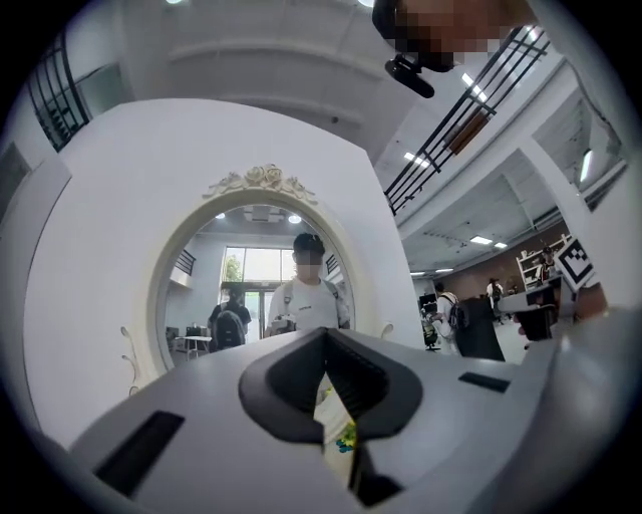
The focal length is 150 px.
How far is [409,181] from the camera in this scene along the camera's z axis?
2825mm

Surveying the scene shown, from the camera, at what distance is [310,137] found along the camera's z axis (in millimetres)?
617

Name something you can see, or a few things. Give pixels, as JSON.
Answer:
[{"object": "oval mirror", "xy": [256, 290]}]

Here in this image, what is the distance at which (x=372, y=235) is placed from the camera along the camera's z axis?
473 mm

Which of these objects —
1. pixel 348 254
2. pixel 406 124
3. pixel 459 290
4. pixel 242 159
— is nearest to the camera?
pixel 348 254

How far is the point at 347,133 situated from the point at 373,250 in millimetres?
4515

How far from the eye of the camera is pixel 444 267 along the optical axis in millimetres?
4842

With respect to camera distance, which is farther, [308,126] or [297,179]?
[308,126]

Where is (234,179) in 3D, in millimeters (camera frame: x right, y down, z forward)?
(-227, -199, 336)

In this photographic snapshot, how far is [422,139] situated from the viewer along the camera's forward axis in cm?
328.3

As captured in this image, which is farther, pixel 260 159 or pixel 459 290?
pixel 459 290

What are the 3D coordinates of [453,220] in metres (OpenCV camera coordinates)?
(2.730, -0.737, 2.519)

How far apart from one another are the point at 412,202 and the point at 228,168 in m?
2.82

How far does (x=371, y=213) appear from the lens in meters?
0.52

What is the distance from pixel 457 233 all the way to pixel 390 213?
399.4cm

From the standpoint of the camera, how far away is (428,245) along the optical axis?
3429 millimetres

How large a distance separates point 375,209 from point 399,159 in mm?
5029

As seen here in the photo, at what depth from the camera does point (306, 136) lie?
0.61m
